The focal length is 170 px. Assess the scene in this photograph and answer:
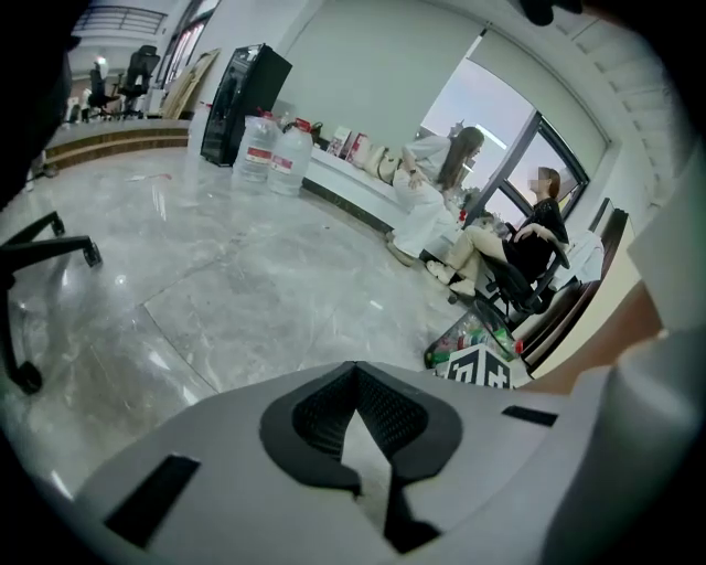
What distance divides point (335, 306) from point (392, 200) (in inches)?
47.93

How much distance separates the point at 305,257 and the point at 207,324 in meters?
0.461

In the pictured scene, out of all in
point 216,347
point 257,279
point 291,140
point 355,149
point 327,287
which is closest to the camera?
point 216,347

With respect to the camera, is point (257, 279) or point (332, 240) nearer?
point (257, 279)

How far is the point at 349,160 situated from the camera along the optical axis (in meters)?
1.360

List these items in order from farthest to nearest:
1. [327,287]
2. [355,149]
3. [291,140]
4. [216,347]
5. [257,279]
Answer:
[355,149]
[291,140]
[327,287]
[257,279]
[216,347]

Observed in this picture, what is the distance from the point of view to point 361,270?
85.9 centimetres

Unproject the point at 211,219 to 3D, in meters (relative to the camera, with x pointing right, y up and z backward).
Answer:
(-0.638, 0.275, -0.589)

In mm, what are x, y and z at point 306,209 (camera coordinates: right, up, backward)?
(-347, 522, -1141)

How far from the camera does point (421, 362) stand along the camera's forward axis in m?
0.583

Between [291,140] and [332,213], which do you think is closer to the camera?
[291,140]

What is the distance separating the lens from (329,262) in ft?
2.557

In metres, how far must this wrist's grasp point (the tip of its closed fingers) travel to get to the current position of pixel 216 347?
0.392

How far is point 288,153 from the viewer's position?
3.202 feet

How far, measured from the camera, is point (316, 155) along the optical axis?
1355 mm

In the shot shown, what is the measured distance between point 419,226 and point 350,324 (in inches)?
37.50

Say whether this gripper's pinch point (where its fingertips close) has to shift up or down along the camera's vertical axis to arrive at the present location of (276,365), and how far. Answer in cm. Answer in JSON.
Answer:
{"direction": "down", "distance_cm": 15.1}

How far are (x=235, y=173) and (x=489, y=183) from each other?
232.2 centimetres

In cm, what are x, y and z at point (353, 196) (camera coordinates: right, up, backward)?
(0.0, 78.6, -147.2)

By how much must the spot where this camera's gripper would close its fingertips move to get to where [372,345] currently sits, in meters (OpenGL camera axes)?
(0.055, -0.168, -0.426)

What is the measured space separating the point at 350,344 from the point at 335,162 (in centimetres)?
155.9

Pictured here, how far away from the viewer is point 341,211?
1.511 metres

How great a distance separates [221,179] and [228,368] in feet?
4.290

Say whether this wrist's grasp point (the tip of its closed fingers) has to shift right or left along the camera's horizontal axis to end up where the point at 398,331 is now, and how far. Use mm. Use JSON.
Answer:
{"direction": "right", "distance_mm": 177}

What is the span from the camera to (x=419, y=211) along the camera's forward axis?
3.661 feet

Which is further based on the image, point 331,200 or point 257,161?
point 331,200

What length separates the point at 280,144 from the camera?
37.54 inches
